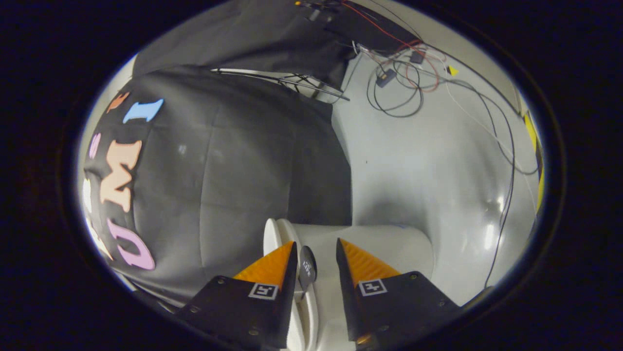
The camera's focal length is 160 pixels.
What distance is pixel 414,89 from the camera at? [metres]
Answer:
0.338 metres
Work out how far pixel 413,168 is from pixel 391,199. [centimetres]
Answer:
14.2 centimetres
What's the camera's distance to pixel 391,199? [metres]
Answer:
0.473 metres
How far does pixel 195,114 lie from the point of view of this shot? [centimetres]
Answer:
50.0 centimetres
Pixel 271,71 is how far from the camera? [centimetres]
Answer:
66.4 centimetres
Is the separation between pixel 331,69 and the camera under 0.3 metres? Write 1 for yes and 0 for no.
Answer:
0
